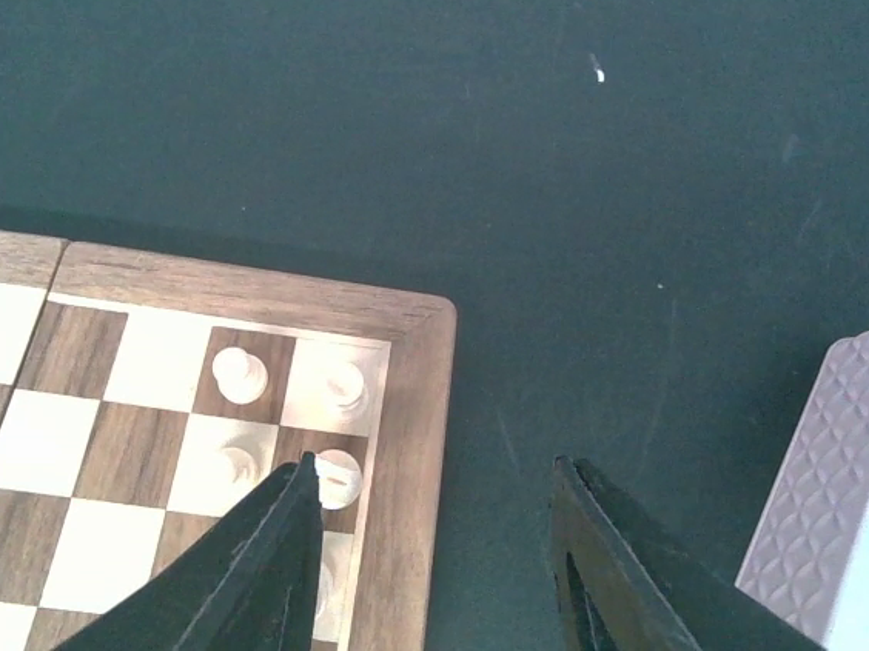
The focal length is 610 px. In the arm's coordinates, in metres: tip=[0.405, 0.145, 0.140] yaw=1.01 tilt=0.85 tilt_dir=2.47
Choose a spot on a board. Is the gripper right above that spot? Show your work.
Board: at (91, 493)
Where the gripper would land: (396, 512)
Error right in the picture ≈ -0.096 m
Error up in the picture ≈ 0.005 m
Picture right, in the arm's axes = (cos(yaw), sin(yaw)) = (cos(1.01), sin(1.01)) = (0.532, 0.847)
Picture up, in the arm's axes = (-sin(yaw), cos(yaw)) = (-0.847, 0.532)
Move = error right × picture right + error up × picture up = -0.096 × (0.532, 0.847) + 0.005 × (-0.847, 0.532) = (-0.055, -0.079) m
Target = tip + move = (0.405, 0.145) + (-0.055, -0.079) = (0.350, 0.066) m
Length of the move = √((-0.055)² + (-0.079)²) = 0.096 m
Lined up (within 0.02 m)? 0.096 ≥ 0.02, so no
